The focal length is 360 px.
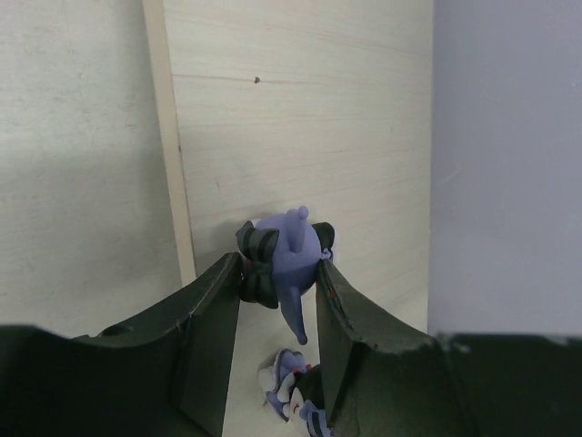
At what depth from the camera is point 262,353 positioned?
179mm

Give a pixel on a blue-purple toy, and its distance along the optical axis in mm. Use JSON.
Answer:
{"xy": [293, 254], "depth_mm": 132}

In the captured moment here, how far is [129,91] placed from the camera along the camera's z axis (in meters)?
0.18

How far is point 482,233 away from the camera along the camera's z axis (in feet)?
1.38

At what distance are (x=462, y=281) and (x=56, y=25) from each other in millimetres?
462

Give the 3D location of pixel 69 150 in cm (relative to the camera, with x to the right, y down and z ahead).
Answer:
(-10.4, -3.4, 16.8)

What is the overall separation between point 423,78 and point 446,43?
206 millimetres

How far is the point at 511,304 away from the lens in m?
0.41

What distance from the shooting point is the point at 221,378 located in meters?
0.11

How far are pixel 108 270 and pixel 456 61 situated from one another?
1.357 ft

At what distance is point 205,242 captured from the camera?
150mm

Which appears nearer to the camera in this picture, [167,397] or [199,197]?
[167,397]

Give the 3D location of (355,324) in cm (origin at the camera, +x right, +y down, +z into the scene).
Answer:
(1.4, 2.2, 7.8)

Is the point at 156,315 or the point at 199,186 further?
the point at 199,186

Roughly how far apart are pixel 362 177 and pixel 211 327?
0.15 m

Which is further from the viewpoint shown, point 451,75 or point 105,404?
point 451,75

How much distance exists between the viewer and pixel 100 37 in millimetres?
171

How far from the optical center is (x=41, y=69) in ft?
0.52
